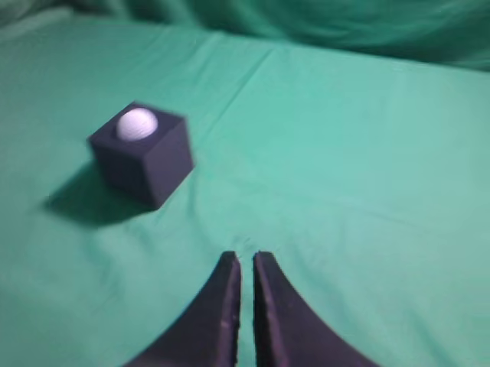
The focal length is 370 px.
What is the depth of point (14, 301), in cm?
37.1
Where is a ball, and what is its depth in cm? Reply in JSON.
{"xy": [137, 123], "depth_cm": 40.8}
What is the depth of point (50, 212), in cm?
45.3
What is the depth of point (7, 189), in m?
0.487
